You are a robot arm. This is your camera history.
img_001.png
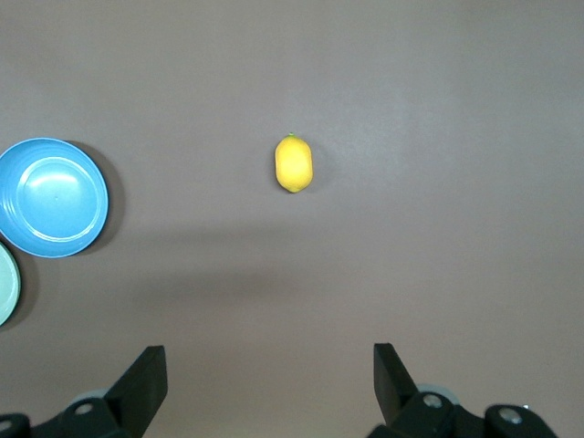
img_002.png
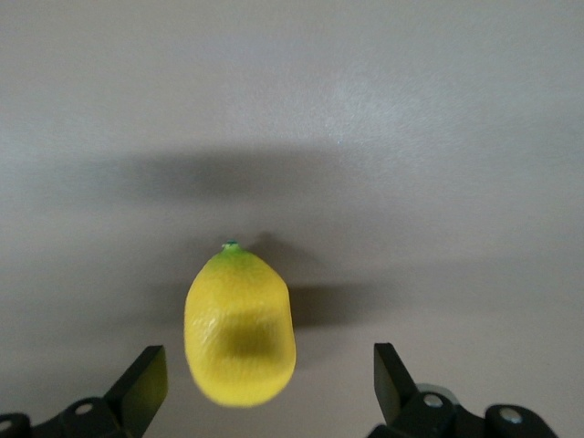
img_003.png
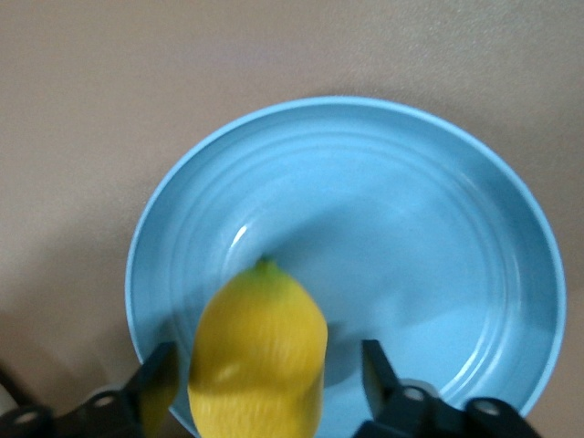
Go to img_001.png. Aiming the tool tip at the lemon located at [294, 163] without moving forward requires 1.4 cm to the right and 10.2 cm up.
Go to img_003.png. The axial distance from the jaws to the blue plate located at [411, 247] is 0.9 cm.
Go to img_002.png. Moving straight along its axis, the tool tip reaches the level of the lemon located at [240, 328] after 1.6 cm.
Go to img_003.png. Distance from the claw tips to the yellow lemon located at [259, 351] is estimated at 3.1 cm.
